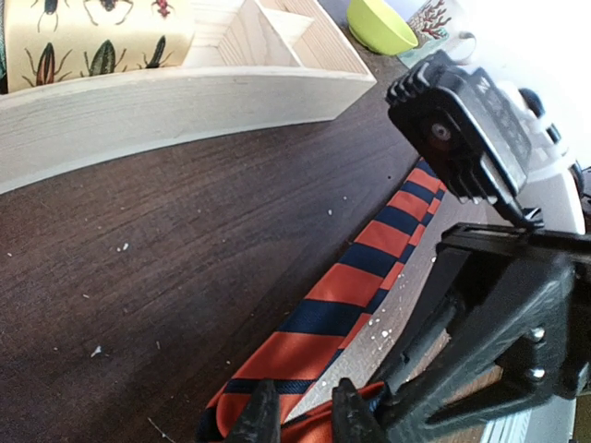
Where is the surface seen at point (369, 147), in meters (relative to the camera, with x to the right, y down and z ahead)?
(0.060, -0.076, 0.270)

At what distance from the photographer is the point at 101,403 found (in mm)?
94

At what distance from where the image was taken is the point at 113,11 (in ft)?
0.237

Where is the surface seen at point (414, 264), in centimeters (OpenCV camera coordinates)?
(9.2, 2.8, 24.6)

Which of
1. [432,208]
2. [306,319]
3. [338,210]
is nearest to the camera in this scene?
[306,319]

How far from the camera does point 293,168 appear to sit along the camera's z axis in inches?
8.00

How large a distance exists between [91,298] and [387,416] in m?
0.123

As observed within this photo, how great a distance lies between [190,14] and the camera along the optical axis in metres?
0.096

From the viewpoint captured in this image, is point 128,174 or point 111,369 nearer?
point 111,369

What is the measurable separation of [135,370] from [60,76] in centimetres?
11.7

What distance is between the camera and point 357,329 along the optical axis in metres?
0.178

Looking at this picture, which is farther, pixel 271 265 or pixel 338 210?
pixel 338 210

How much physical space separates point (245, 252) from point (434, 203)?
0.704 ft

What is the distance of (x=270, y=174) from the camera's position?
0.189 metres

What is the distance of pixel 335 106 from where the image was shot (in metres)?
0.224

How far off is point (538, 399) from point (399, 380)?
0.204 ft

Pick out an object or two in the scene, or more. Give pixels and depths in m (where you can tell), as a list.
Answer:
- tray [185, 101]: 0.125 m
- tie [369, 264]
- table [138, 277]: 0.124 m

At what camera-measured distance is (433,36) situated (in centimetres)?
37.6
